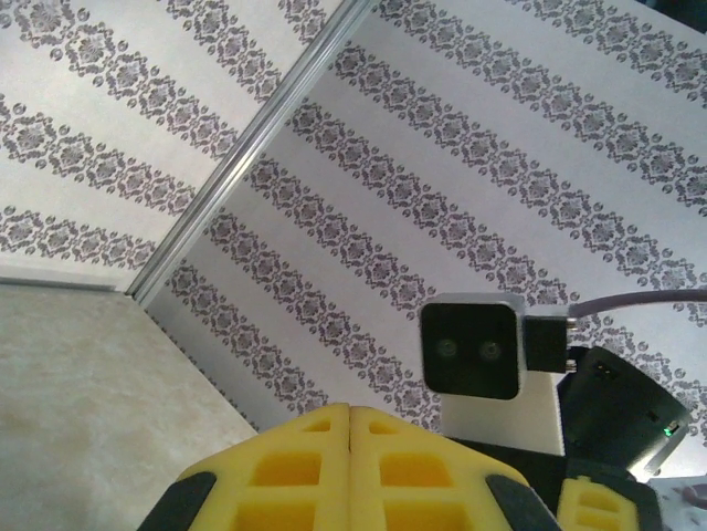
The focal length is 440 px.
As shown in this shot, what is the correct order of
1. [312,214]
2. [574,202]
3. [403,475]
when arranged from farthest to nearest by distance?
[312,214], [574,202], [403,475]

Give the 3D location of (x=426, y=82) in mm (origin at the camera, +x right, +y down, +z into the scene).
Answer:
(146, -336, 780)

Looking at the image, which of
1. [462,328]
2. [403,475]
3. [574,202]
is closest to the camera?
[403,475]

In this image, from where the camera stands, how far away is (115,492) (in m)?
0.447

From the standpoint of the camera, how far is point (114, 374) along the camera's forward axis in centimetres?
60.3

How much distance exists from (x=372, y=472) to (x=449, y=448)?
0.048 feet

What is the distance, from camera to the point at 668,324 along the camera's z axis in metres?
0.651

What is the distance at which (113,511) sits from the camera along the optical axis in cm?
42.7

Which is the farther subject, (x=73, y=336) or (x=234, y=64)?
(x=234, y=64)

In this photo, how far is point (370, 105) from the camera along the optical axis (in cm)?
80.4

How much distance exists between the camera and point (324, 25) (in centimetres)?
81.9

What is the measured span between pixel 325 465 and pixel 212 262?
0.837 m

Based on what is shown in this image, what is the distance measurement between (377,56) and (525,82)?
270 mm

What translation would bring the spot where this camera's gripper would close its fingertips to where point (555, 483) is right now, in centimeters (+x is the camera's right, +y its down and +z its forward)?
(7.6, 4.5, 6.4)

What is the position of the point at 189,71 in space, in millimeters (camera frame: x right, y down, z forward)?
(-239, -301, 657)

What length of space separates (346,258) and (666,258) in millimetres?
508

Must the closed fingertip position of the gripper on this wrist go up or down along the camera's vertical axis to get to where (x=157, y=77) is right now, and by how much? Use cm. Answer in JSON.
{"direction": "up", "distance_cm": 31.0}

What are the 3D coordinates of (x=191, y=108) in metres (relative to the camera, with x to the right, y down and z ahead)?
(-0.252, -0.261, 0.706)

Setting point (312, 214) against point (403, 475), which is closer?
point (403, 475)

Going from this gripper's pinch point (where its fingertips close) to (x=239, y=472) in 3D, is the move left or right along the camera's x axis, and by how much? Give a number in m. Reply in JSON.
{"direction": "left", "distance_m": 0.017}

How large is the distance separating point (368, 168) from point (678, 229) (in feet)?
1.652

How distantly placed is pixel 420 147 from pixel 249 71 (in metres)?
0.327

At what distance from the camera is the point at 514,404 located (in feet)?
0.595

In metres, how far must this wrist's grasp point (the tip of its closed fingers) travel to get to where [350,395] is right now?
0.694

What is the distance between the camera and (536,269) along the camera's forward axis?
27.68 inches

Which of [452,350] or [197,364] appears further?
[197,364]

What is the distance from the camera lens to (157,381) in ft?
2.163
